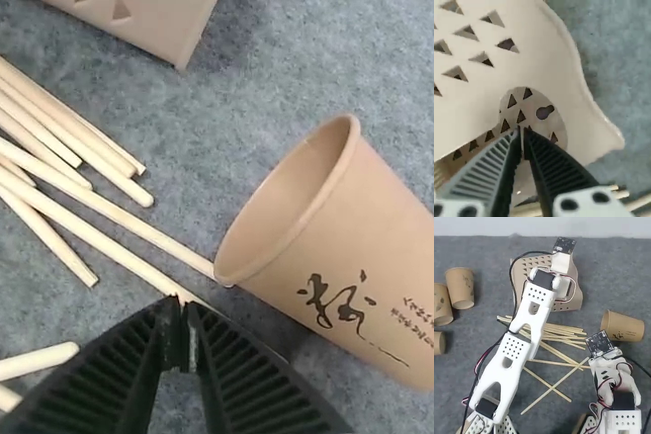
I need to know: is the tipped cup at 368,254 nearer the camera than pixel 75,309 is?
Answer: yes
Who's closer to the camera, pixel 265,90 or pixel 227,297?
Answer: pixel 227,297
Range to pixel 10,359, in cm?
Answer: 13.3
